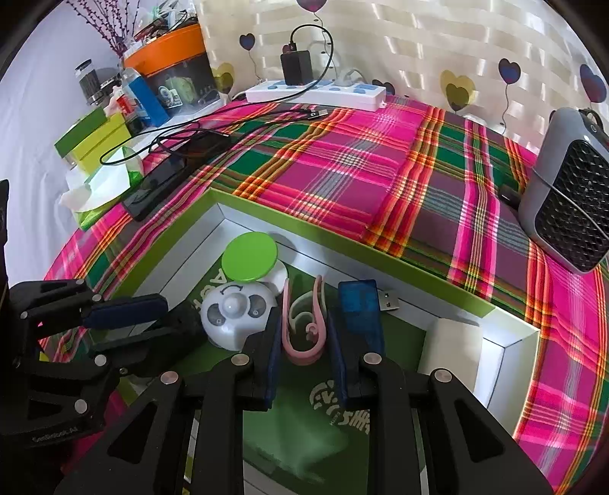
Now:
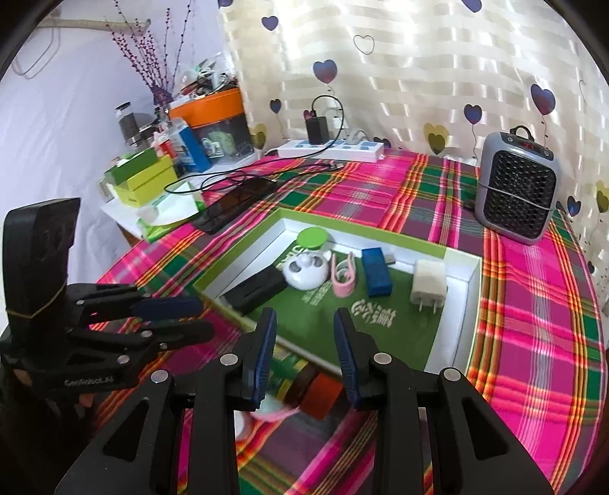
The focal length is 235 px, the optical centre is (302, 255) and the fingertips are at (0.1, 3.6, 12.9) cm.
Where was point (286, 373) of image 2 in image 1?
out of view
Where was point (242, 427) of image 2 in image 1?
out of view
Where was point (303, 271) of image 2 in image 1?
[229, 324]
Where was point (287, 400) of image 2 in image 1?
out of view
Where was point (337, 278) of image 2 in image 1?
[293, 331]
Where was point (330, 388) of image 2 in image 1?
out of view
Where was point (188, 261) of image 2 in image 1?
[109, 264]
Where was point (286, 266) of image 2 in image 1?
[205, 309]
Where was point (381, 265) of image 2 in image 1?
[373, 316]
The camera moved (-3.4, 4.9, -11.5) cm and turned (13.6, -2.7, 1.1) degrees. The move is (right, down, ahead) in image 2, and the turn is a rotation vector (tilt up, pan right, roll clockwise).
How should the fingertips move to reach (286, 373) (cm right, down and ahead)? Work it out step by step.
In image 1: out of view, so can't triangulate
Estimated depth ≈ 12.1 cm
Right of the camera ≈ -1.0 cm
Down from the camera ≈ 6.7 cm
From the fingertips = (right, down, depth) - fingertips = (-1.0, 6.7, 12.1) - (0.1, 3.6, 12.9) = (-1.1, 3.1, -0.8) cm
If I closed now, would that point be between the fingertips? no
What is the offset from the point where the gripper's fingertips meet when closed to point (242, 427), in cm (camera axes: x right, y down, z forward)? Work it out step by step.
In image 1: out of view, so can't triangulate
Estimated depth ≈ 12.6 cm
Right of the camera ≈ -4.2 cm
Down from the camera ≈ 11.8 cm
From the fingertips = (right, down, depth) - fingertips = (-4.2, 11.8, 12.6) - (0.1, 3.6, 12.9) = (-4.3, 8.2, -0.3) cm
If I closed now, would that point be between the fingertips? no
